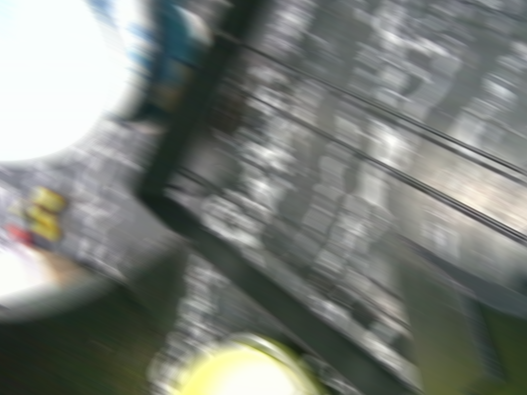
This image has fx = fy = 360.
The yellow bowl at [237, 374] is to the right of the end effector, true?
Nope
